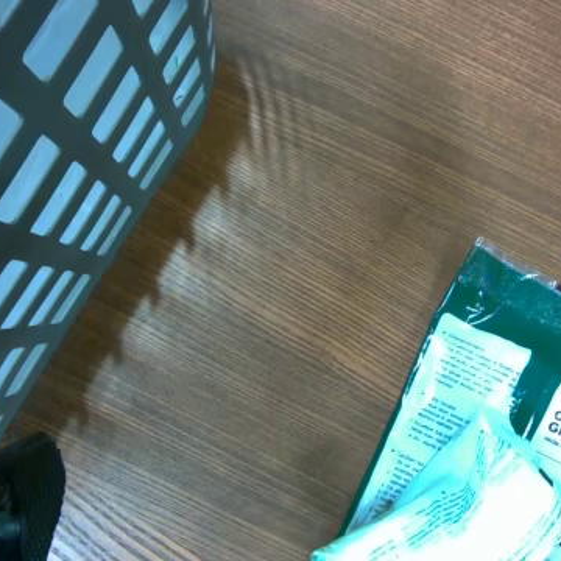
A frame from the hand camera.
Q: How far to the side of the end effector does the grey lattice basket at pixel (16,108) lie? I need it in centimetres. Reply in plain English.
A: Around 7.4 centimeters left.
Q: The grey lattice basket: still ahead of the fingertips after they advance 11 centimeters in the direction they face?
A: no
